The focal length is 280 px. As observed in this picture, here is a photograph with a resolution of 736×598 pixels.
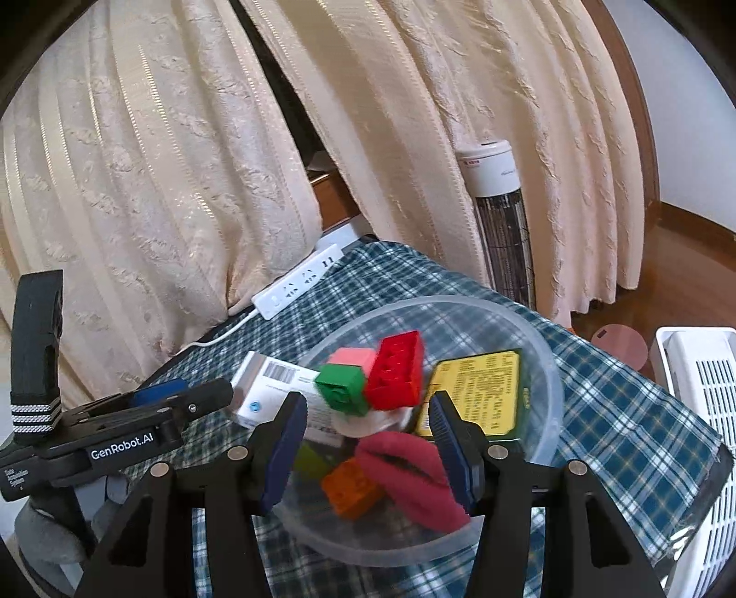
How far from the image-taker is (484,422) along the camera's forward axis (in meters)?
0.14

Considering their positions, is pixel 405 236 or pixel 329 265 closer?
pixel 329 265

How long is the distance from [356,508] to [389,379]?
8.9 centimetres

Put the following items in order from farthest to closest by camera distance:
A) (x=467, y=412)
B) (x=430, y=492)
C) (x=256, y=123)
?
(x=256, y=123) → (x=467, y=412) → (x=430, y=492)

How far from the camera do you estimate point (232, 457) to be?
0.232ft

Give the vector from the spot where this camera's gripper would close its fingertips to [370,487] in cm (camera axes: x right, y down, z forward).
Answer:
(0.0, 6.4, 2.5)

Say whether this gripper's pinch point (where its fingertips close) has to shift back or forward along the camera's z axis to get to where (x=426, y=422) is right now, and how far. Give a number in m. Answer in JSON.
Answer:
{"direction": "forward", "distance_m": 0.033}

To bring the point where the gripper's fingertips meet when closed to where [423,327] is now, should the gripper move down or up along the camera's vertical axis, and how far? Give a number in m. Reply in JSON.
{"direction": "up", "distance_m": 0.032}

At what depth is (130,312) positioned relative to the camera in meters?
0.47

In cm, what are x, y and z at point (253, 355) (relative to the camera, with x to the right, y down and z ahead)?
(-10.2, 2.9, 23.5)

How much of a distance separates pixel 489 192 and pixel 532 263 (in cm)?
24.8

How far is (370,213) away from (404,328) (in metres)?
0.34

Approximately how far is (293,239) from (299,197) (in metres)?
0.07

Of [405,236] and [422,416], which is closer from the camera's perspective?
[422,416]

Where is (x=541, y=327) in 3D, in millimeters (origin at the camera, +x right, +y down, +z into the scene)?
(148, 3, 212)

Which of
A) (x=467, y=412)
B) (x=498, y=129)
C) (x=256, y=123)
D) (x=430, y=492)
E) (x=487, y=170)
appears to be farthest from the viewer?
(x=498, y=129)

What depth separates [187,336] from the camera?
54.9cm

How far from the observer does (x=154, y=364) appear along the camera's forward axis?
1.774ft

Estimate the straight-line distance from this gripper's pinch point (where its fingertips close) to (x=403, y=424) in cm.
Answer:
5.7

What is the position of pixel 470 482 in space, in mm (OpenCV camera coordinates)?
(28, 45, 67)

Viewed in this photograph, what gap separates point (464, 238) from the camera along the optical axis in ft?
1.64

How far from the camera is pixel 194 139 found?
375mm

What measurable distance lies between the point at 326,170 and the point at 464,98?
40.1 cm

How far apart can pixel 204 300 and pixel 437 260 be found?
0.48 meters

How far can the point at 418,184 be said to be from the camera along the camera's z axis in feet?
1.55

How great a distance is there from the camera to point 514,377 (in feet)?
0.48

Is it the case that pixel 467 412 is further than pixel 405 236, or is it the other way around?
pixel 405 236
